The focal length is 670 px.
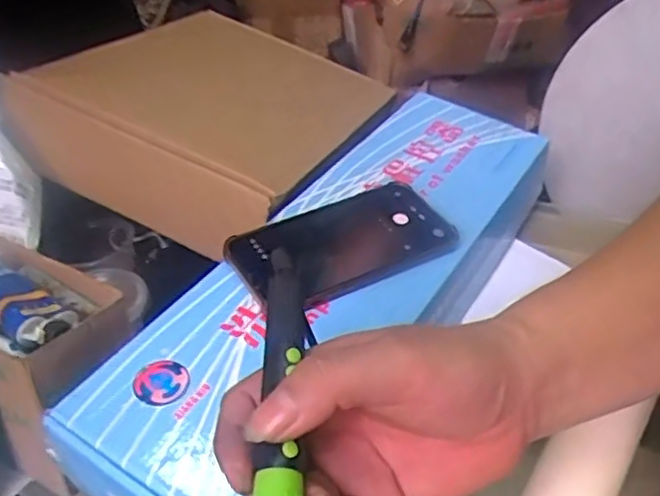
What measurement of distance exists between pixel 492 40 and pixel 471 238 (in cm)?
81.0

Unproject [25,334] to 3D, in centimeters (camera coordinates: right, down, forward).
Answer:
(-18.9, 5.4, 41.8)

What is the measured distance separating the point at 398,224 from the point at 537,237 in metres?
0.208

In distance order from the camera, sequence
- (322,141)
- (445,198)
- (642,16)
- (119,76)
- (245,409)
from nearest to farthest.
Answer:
(245,409) → (445,198) → (642,16) → (119,76) → (322,141)

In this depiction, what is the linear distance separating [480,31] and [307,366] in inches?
43.39

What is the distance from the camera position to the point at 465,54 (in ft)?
4.056

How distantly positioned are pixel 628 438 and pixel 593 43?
0.443 m

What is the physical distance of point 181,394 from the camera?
1.317 feet

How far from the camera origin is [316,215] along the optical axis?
0.516 m

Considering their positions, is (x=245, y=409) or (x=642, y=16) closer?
(x=245, y=409)

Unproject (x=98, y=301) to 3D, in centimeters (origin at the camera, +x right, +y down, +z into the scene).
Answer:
(-15.9, 3.7, 46.2)

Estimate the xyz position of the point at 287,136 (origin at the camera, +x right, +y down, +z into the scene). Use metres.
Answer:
(-0.066, -0.172, 1.040)

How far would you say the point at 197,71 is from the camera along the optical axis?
34.92 inches

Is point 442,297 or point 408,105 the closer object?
point 442,297

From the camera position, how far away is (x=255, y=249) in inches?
19.19

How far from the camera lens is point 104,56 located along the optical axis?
71.4 cm

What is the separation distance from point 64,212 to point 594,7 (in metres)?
1.037

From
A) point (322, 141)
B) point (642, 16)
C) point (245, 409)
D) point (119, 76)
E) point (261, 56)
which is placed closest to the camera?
point (245, 409)

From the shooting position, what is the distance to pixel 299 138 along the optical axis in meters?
1.045

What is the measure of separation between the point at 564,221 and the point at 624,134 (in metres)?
0.117

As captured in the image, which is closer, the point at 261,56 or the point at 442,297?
the point at 442,297

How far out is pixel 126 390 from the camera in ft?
1.318

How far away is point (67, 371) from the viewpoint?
0.414 m
